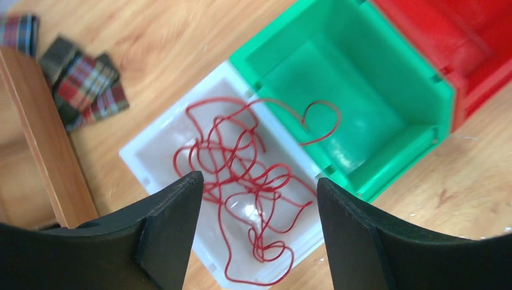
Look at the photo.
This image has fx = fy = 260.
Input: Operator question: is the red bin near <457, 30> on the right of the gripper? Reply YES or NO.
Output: YES
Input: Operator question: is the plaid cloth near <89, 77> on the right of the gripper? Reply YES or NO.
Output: NO
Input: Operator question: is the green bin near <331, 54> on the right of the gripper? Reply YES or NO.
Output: YES
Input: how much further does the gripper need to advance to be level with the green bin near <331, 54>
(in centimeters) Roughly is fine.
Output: 18 centimeters more.
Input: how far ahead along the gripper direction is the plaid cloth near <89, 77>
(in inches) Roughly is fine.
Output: Roughly 6 inches ahead of the tips.
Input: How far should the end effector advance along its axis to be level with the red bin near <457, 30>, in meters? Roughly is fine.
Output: Looks like 0.20 meters.
